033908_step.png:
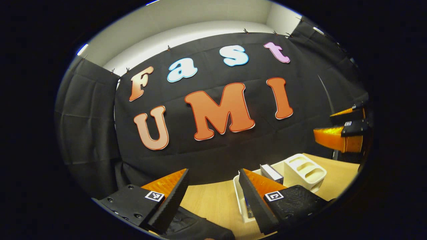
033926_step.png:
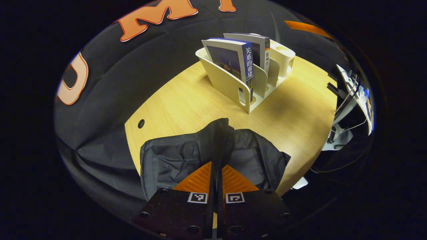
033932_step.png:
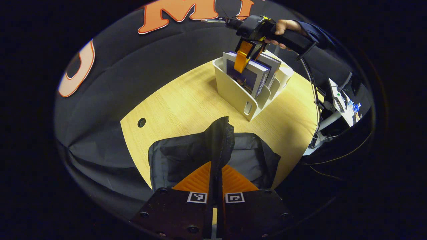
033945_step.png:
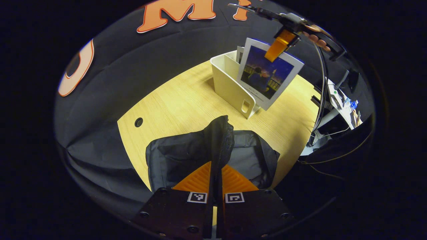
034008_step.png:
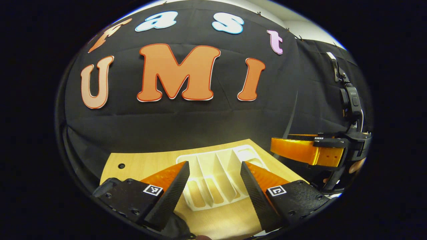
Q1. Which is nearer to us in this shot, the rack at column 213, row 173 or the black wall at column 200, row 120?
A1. The rack.

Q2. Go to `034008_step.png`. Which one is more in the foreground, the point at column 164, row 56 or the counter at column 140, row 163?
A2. The point at column 164, row 56, I think.

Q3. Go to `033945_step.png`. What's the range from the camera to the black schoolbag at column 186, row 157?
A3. Estimated at 13.6 inches.

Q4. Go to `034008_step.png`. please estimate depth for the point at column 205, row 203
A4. Looks like 13.2 inches.

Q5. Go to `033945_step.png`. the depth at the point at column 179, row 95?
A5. The camera is 20.4 inches from the point at column 179, row 95.

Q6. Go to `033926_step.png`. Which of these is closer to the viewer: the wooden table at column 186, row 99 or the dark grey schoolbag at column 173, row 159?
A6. I'd say the dark grey schoolbag.

